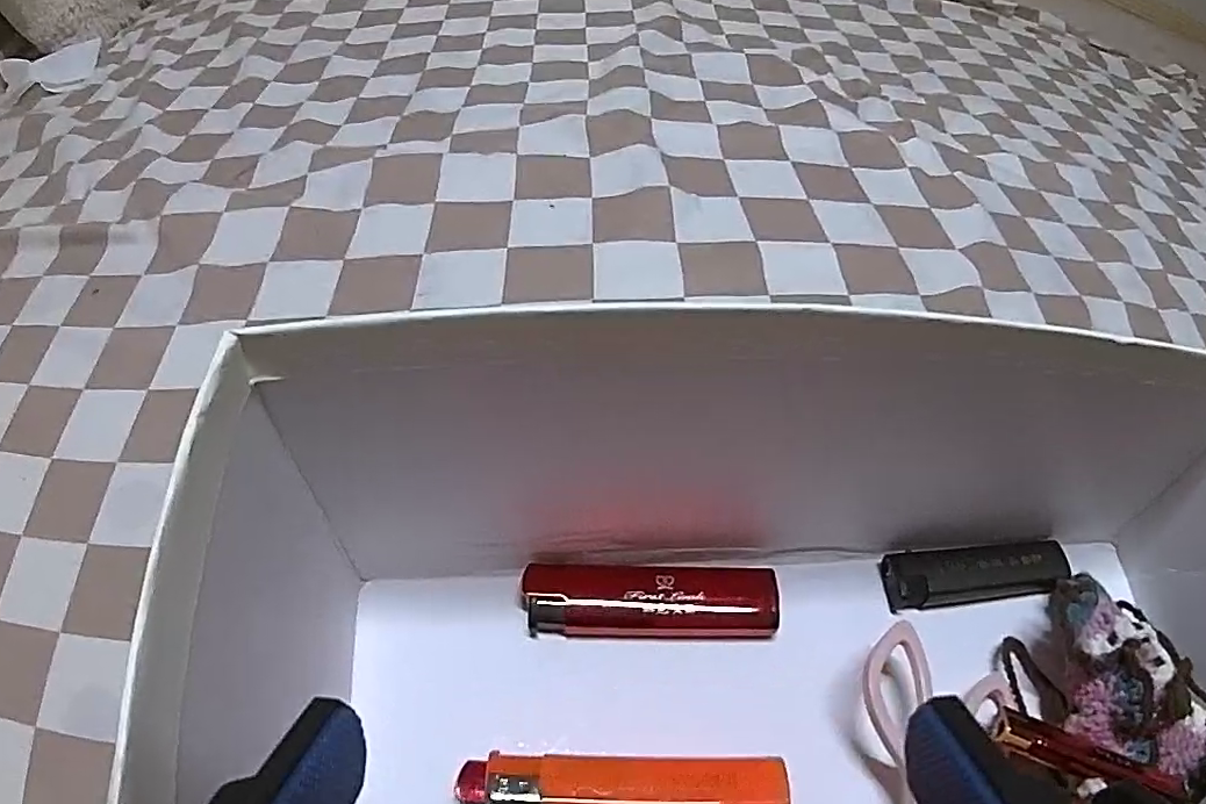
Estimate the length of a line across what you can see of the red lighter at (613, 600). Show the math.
Actual size ≈ 8.0 cm
Edge pixels: (523, 599), (778, 603)
Apparent size = sqrt((778 - 523)^2 + (603 - 599)^2) = 255 px
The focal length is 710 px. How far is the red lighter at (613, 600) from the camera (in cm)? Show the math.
Distance from the camera = focal length * actual size / apparent size = 710 * 8.0 / 255 = 22.3 cm
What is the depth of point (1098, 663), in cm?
19.3
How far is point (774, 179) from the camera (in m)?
0.357
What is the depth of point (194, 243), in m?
0.304
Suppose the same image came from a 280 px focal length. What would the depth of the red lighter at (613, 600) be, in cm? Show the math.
Distance from the camera = focal length * actual size / apparent size = 280 * 8.0 / 255 = 8.8 cm
